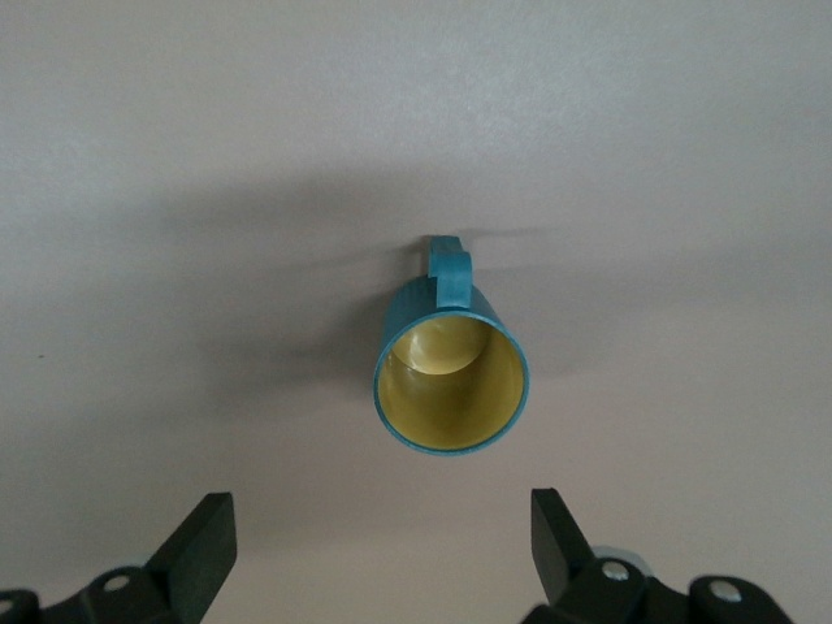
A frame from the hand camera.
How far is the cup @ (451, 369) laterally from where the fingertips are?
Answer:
I'd say 3.5 cm right.
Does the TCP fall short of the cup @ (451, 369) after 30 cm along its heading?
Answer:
No
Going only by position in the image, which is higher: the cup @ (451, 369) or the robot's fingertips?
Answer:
The cup @ (451, 369) is higher in the image.
